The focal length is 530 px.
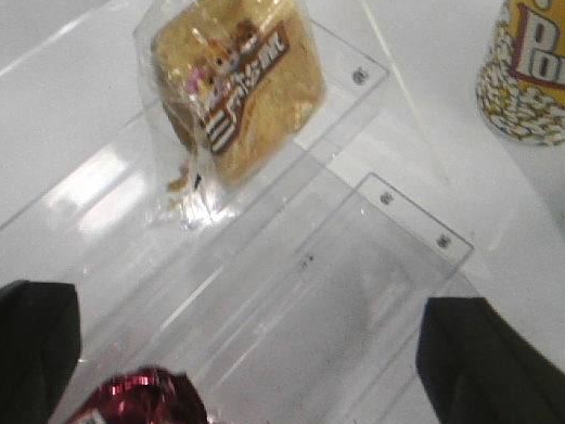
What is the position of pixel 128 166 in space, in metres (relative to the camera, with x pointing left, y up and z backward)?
(0.116, 0.034, -0.397)

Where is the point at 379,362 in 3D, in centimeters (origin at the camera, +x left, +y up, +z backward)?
(-5.9, -9.2, -33.1)

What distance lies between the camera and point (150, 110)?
25.1cm

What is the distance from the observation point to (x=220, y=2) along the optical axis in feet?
0.702

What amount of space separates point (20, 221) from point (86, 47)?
6.58 inches

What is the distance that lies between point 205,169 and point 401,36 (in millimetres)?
281

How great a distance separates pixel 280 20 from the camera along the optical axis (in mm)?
215

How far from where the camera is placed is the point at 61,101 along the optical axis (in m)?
0.426

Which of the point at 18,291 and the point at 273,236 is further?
the point at 273,236

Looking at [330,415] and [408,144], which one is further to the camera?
[408,144]

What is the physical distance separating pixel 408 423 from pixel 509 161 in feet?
0.646

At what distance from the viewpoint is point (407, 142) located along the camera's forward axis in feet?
1.310

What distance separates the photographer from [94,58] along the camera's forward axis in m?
0.446

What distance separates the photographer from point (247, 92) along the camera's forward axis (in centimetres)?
21.6

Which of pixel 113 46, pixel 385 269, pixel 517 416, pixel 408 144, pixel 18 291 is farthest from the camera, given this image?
pixel 113 46

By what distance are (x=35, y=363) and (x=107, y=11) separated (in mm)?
454

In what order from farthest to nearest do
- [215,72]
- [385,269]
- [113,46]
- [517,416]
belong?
[113,46], [385,269], [215,72], [517,416]

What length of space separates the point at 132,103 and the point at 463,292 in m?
0.284

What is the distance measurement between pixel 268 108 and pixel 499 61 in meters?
0.197

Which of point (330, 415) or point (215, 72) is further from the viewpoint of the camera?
point (330, 415)

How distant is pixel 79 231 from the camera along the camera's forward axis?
0.374 m

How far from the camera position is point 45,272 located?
36.0 centimetres

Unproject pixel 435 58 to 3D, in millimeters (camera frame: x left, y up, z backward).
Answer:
(-122, 123, -433)
